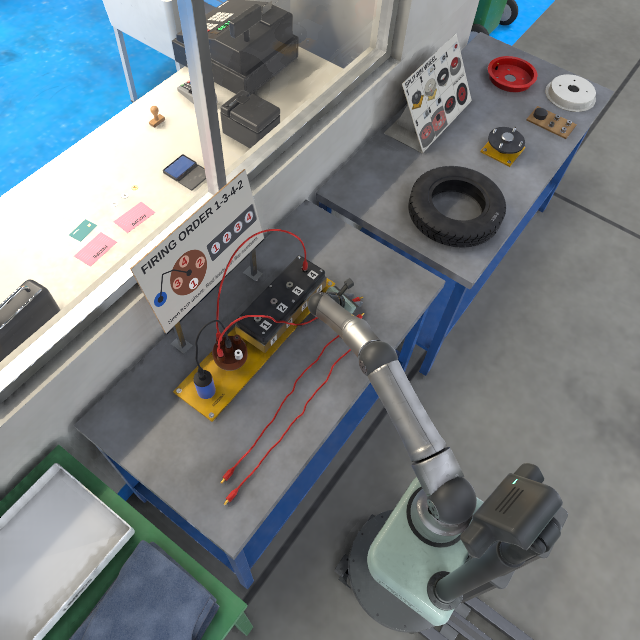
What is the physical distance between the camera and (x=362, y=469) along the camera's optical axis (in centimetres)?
257.6

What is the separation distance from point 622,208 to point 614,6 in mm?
2103

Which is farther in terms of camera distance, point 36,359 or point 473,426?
point 473,426

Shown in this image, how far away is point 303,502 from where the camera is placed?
249.2 cm

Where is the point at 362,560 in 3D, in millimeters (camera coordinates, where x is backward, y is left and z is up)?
(-2157, -154, -872)

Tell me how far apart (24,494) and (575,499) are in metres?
2.134

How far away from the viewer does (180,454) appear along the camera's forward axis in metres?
1.740

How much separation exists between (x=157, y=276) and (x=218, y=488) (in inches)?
24.48

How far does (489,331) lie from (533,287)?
38.8 cm

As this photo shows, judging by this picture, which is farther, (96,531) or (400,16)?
(400,16)

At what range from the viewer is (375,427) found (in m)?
2.679

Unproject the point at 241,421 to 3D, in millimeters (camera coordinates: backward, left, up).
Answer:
(-1801, 237, -307)

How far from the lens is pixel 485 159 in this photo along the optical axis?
2461mm

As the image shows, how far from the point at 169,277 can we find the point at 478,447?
164.4 cm

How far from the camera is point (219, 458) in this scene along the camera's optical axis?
173.8 centimetres

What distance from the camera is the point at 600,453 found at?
2662 mm

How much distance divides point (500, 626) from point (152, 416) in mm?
1536

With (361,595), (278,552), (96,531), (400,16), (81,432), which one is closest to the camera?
(96,531)

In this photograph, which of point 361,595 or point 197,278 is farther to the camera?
point 361,595

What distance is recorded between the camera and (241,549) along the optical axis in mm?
1638

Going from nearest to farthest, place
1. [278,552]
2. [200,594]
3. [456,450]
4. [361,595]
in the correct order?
[200,594], [361,595], [278,552], [456,450]

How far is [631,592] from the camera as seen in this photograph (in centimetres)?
236.6

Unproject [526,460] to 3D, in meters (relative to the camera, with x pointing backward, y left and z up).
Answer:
(-2.630, -0.912, -0.621)
